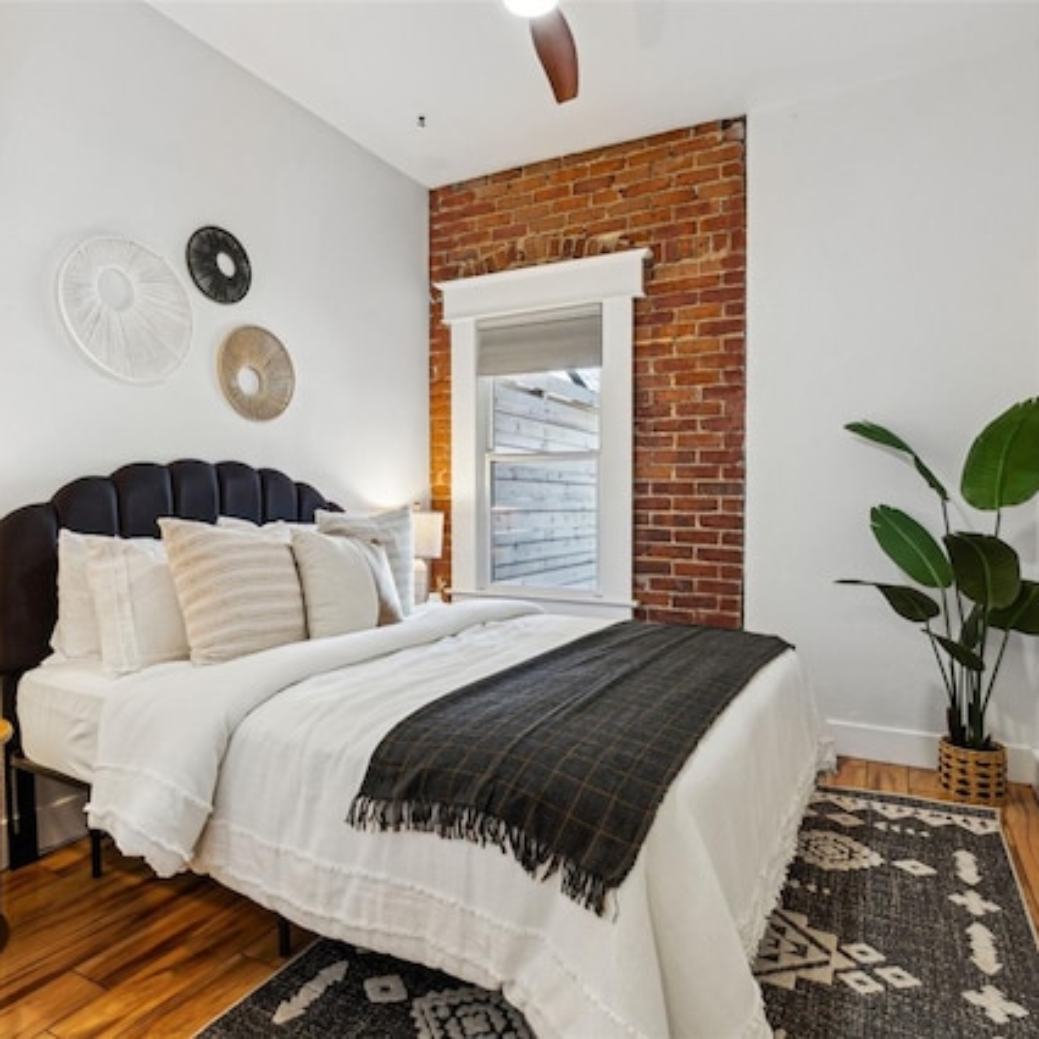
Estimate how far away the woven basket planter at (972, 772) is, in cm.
279.3
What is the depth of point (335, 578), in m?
2.477
